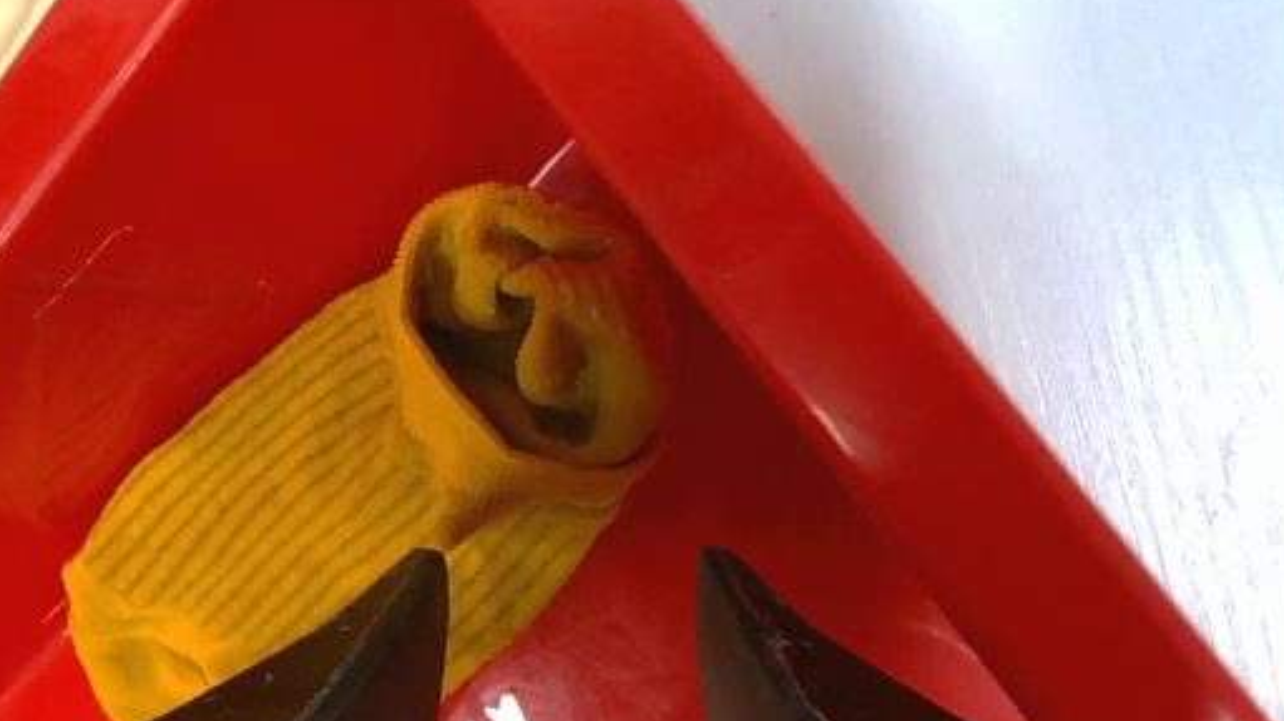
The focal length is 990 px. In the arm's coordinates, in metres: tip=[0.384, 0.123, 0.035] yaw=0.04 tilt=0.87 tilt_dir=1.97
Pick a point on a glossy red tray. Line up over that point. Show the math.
Glossy red tray: pixel (873, 425)
Where the gripper would land: (608, 548)
Error right in the image ≈ 0.049 m
Error up in the image ≈ 0.026 m
Image right, in the arm's axes = (cos(yaw), sin(yaw)) = (cos(0.04), sin(0.04)) = (0.999, 0.040)
Image up, in the arm's axes = (-sin(yaw), cos(yaw)) = (-0.040, 0.999)
Move = error right × image right + error up × image up = 0.049 × (0.999, 0.040) + 0.026 × (-0.040, 0.999) = (0.048, 0.028) m
New position = tip + move = (0.384, 0.123) + (0.048, 0.028) = (0.432, 0.151) m
Length of the move = √(0.048² + 0.028²) = 0.056 m
Lined up before the move (within 0.02 m)? 0.056 ≥ 0.02, so no
